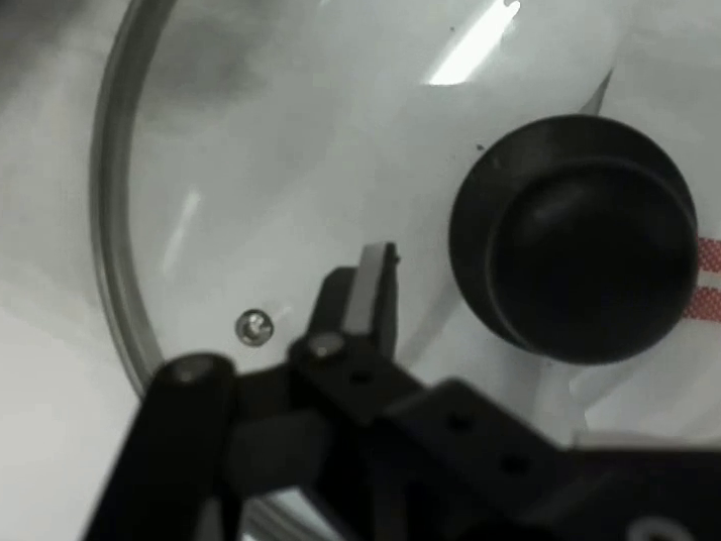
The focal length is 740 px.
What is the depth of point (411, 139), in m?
0.210
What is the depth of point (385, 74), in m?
0.207
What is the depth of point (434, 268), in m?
0.215
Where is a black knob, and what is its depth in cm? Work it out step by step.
Location: (574, 222)
Edges: (449, 239), (696, 239)
Size in pixels = 696 − 449 = 247 px
Actual size ≈ 5.7 cm
Depth = focal length × actual size / size in pixels = 740 × 5.7 / 247 = 17.1 cm
